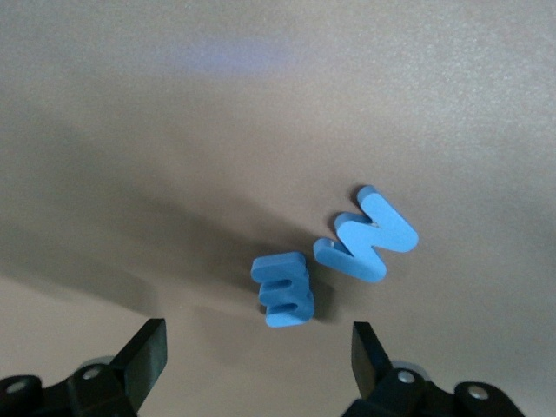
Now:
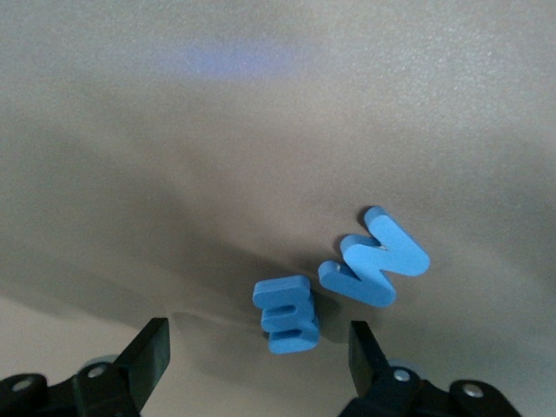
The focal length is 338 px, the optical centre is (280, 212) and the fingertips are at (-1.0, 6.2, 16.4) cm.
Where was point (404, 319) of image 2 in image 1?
[394, 295]
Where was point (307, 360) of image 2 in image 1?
[303, 335]
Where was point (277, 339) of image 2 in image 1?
[274, 312]
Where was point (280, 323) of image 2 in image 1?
[277, 297]
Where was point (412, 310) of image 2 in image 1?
[401, 287]
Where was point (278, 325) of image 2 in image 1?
[275, 299]
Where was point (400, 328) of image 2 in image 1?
[390, 305]
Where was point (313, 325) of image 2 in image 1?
[308, 299]
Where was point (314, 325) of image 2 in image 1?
[308, 299]
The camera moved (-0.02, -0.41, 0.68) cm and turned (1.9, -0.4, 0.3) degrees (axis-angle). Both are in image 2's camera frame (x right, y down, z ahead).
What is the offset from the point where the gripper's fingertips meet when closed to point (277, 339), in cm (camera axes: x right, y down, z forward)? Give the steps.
Match in image 1: (274, 312)
Lens distortion: small
Without the rotation = (274, 312) rotated by (-1.9, 0.4, -0.3) degrees = (277, 324)
Disparity in y = 324 - 339 = -15 px
Pixels from centre = 324 - 212 = 112 px
Depth = (focal length * move down - pixels from centre * move ahead) / disparity = (338 * (-0.41) - 112 * 0.68) / (-15) = (-138.58 - 76.16) / (-15) = -214.74 / (-15) = 14.3 cm
Right of the camera = (x - centre x) * depth / focal length = (277 - 280) * 14.3 / 338 = -0.1 cm
Down from the camera = (y - centre y) * depth / focal length = (339 - 212) * 14.3 / 338 = 5.4 cm
Offset = (right, down, depth) - fingertips = (-0.1, 5.4, 14.3) - (-1.0, 6.2, 16.4) = (0.9, -0.8, -2.1) cm
Between the fingers? yes
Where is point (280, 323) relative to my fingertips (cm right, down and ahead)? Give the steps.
Match in image 1: (277, 297)
Lens distortion: small
Without the rotation = (277, 297) rotated by (-1.9, 0.4, -0.3) degrees = (280, 309)
Disparity in y = 309 - 323 = -14 px
Pixels from centre = 309 - 212 = 97 px
Depth = (focal length * move down - pixels from centre * move ahead) / disparity = (338 * (-0.41) - 97 * 0.68) / (-14) = (-138.58 - 65.96) / (-14) = -204.54 / (-14) = 14.6 cm
Right of the camera = (x - centre x) * depth / focal length = (280 - 280) * 14.6 / 338 = 0.0 cm
Down from the camera = (y - centre y) * depth / focal length = (323 - 212) * 14.6 / 338 = 4.8 cm
Offset = (right, down, depth) - fingertips = (0.0, 4.8, 14.6) - (-1.0, 6.2, 16.4) = (1.0, -1.4, -1.8) cm
Between the fingers? maybe
